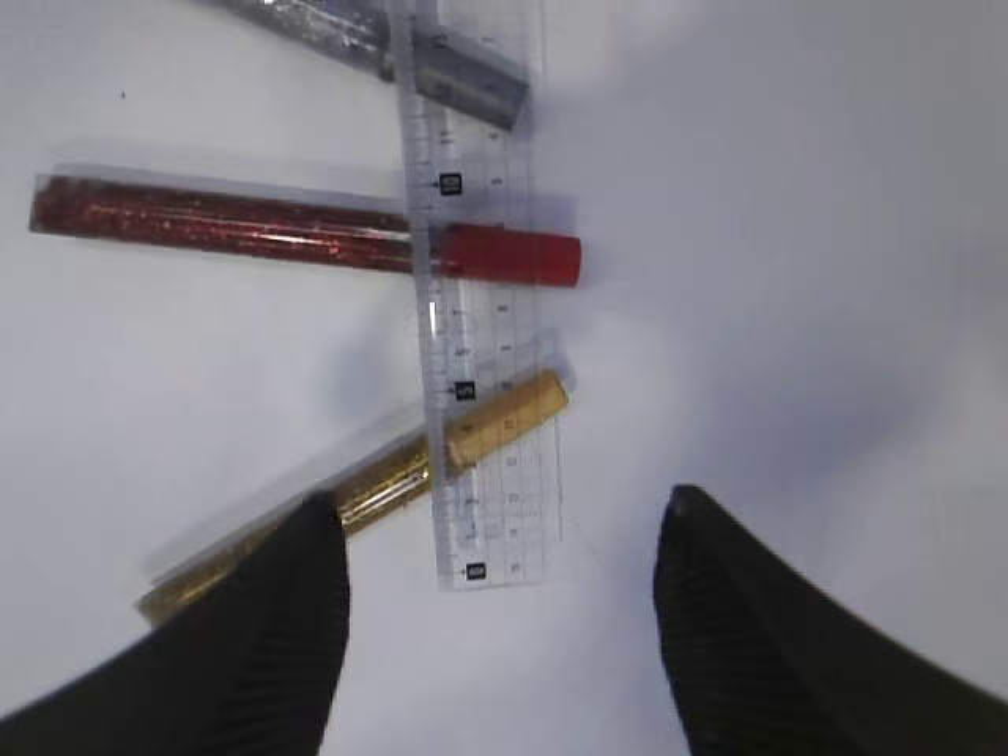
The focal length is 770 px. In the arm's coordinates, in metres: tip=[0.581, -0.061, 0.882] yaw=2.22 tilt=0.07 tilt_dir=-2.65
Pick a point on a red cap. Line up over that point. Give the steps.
Red cap: at (481, 252)
Spot straight below the gripper: (490, 330)
Offset right in the image ≈ -0.002 m
Offset up in the image ≈ 0.022 m
Image right, in the arm's axes = (cos(yaw), sin(yaw)) = (cos(2.22), sin(2.22)) = (-0.605, 0.797)
Image up, in the arm's axes = (-sin(yaw), cos(yaw)) = (-0.797, -0.605)
Move = offset right × image right + offset up × image up = -0.002 × (-0.605, 0.797) + 0.022 × (-0.797, -0.605) = (-0.016, -0.015) m
Target = tip + move = (0.581, -0.061) + (-0.016, -0.015) = (0.565, -0.076) m
Distance to move = √((-0.016)² + (-0.015)²) = 0.022 m
Lined up to begin with (within 0.02 m)? 0.022 ≥ 0.02, so no
